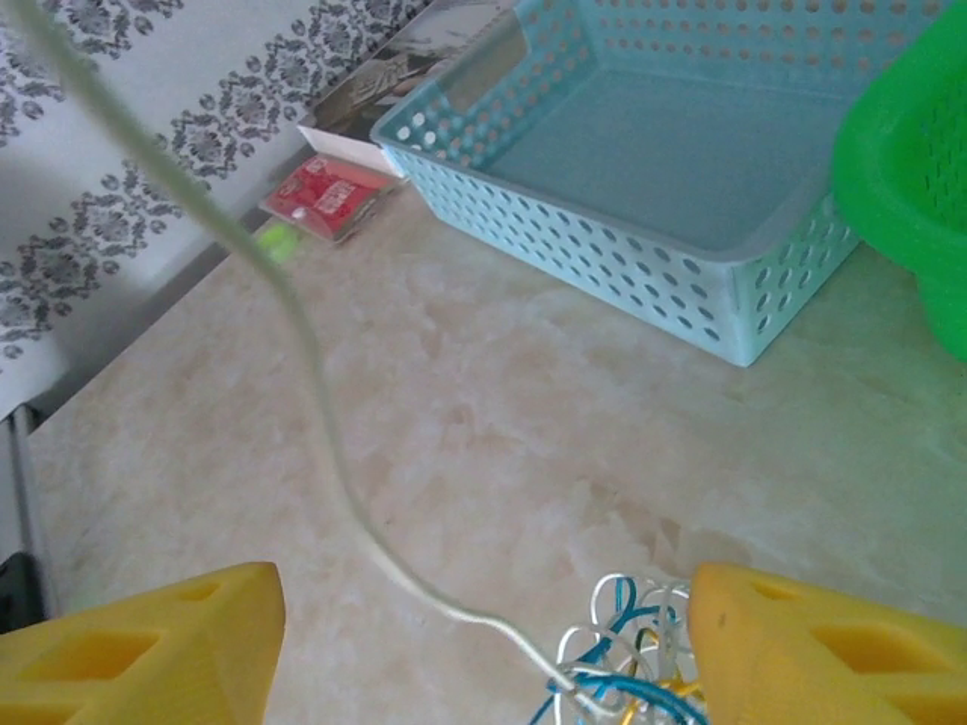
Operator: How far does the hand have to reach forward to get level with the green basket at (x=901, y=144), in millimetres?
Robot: 152 mm
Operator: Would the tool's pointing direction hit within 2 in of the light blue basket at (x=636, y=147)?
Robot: no
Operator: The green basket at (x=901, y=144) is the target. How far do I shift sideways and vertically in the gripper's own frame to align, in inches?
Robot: right: 5.8 in and up: 2.1 in
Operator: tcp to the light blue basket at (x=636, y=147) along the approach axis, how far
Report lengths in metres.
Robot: 0.359 m
